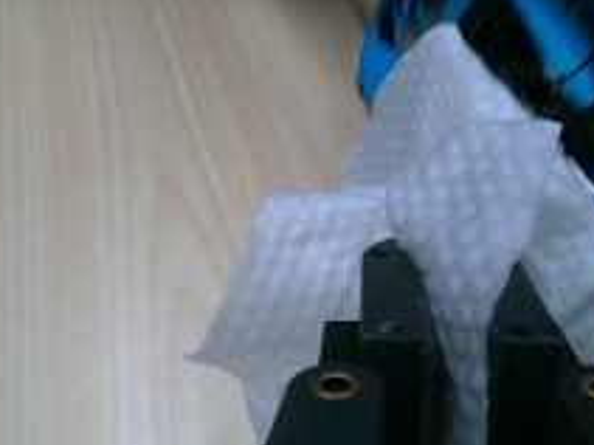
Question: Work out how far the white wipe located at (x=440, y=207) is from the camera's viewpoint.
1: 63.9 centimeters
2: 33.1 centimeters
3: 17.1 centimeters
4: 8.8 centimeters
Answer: 4: 8.8 centimeters

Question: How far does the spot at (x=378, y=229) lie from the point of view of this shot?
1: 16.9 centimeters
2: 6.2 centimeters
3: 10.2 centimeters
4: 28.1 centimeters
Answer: 3: 10.2 centimeters

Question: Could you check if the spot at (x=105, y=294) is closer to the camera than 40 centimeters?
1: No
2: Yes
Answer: 2: Yes

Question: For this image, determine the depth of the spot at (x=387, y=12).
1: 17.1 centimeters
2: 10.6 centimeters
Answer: 1: 17.1 centimeters

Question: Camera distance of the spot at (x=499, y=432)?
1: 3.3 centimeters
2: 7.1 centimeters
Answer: 2: 7.1 centimeters

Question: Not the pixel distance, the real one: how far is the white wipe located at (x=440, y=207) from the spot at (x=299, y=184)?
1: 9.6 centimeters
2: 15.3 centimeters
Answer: 1: 9.6 centimeters

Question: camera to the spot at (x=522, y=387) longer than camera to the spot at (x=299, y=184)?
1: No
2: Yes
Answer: 1: No

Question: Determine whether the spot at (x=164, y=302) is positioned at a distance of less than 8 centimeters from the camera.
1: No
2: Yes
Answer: 1: No

